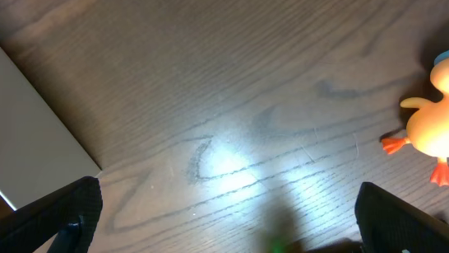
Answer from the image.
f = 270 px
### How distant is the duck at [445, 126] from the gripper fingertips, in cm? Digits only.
23.5

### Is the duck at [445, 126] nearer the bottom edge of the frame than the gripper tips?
no

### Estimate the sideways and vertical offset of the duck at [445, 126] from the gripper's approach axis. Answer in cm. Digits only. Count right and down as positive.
19.1, 4.2

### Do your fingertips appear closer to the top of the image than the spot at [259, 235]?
yes

